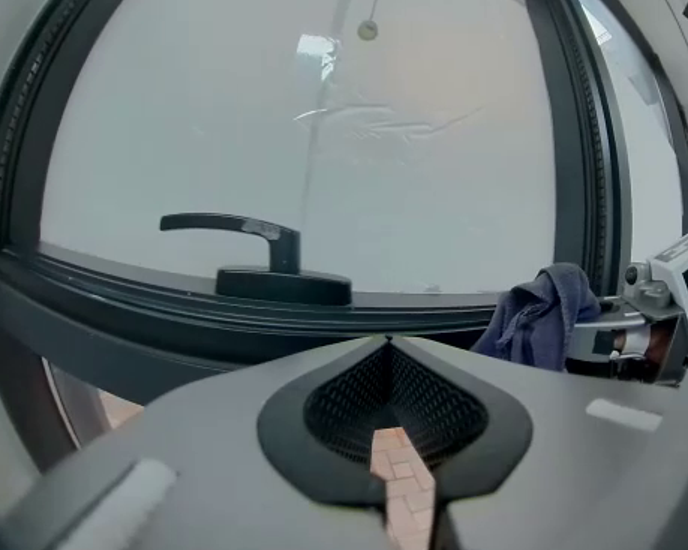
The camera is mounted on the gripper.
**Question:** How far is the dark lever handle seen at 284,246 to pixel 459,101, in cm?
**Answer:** roughly 29 centimeters

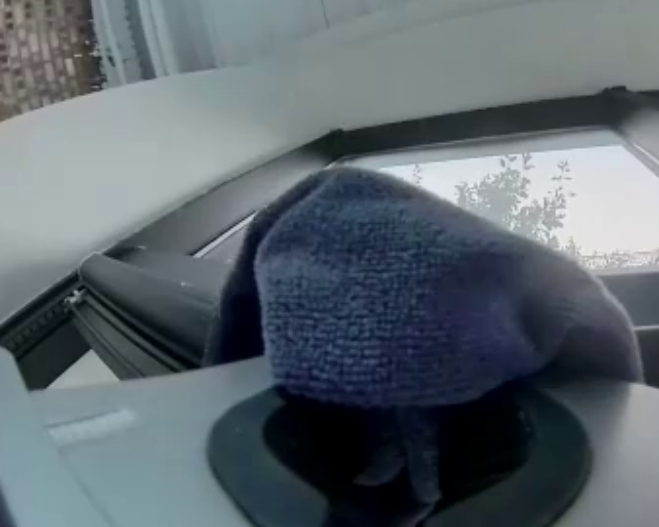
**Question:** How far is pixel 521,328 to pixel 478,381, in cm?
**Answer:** roughly 2 centimeters

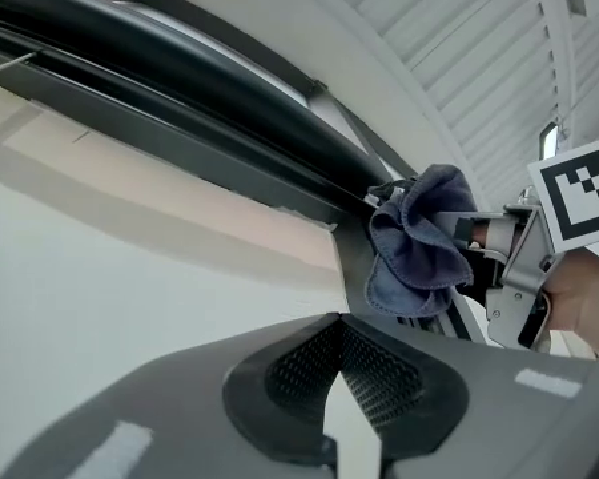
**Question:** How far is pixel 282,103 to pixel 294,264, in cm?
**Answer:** roughly 16 centimeters

